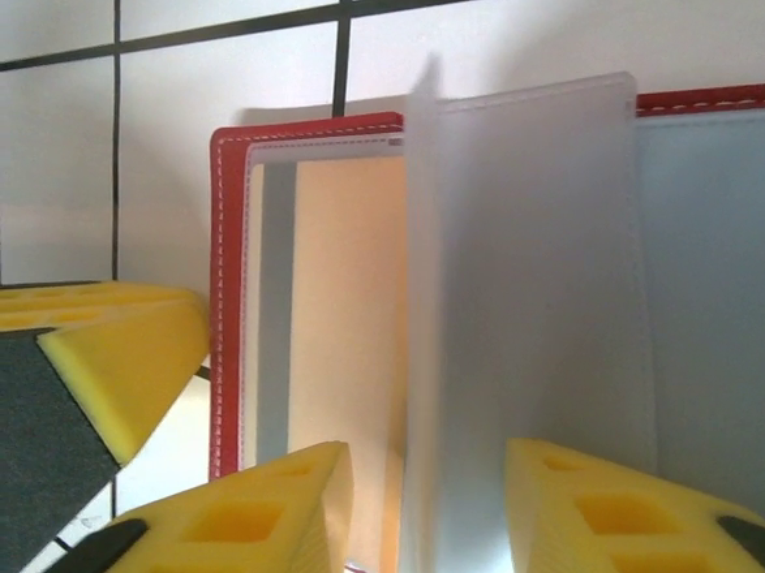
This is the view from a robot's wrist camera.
To correct an aim that landed on the translucent inner leaf at (521,259) when the card at (339,349) was the target, which way in the image should it move, right or left?
Answer:
left
Asked which side of the card at (339,349) the translucent inner leaf at (521,259) is on, which answer would be the truth, left or right?
Answer:
right
In which direction, right or left, would the holder at (230,283) travel across the frame if it were taken away from the middle?
Answer:
left
If y grows downward from the top of the photo, does the card at (339,349) have a smaller y than the translucent inner leaf at (521,259)?
Answer:
no
